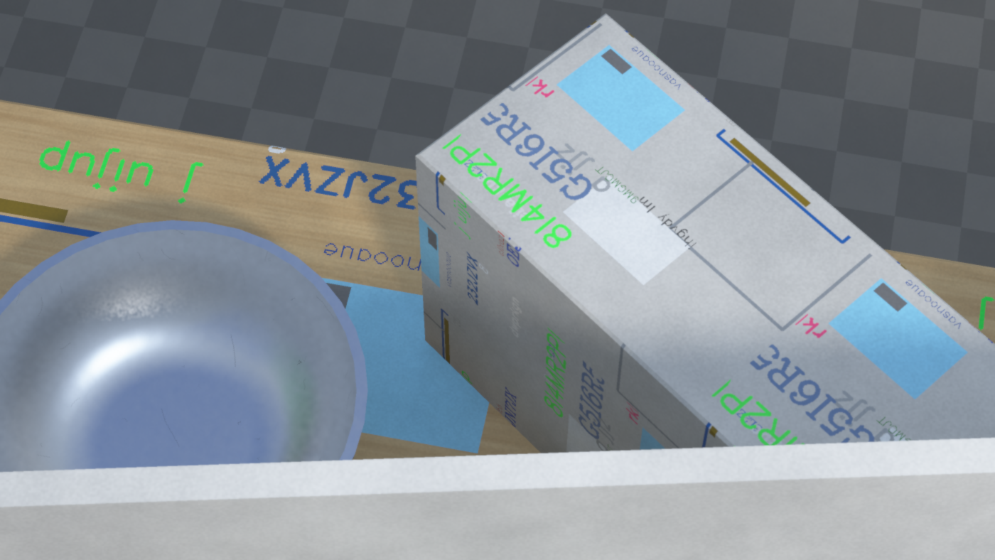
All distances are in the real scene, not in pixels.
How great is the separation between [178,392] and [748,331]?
0.178 m

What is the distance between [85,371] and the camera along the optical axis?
0.619 m

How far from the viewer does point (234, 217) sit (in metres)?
0.652

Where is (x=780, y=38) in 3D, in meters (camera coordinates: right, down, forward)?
(0.219, -0.187, 1.708)

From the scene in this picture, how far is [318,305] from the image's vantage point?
0.607 meters

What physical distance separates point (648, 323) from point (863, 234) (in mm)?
59

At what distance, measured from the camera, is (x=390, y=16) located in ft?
5.637

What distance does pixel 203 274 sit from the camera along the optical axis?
622mm

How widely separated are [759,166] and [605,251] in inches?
1.81

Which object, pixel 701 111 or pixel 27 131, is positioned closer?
pixel 701 111

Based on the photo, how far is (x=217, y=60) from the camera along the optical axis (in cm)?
169.6

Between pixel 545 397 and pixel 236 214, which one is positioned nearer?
pixel 545 397

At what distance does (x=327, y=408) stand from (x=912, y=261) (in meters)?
0.177

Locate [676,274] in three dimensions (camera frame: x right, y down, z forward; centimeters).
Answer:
(4.3, -0.1, 53.1)

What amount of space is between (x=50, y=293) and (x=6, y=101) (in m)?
0.090

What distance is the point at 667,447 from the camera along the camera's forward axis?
0.538 m

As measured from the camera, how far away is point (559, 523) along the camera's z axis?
43.5cm

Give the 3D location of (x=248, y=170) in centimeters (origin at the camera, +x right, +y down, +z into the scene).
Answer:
(-7.5, -3.3, 66.1)

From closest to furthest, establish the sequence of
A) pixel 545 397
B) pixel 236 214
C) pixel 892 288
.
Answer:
pixel 892 288, pixel 545 397, pixel 236 214

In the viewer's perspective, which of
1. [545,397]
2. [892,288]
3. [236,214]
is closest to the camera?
[892,288]

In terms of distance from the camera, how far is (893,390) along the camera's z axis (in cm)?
51.5

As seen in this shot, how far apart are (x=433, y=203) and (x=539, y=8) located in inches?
46.45
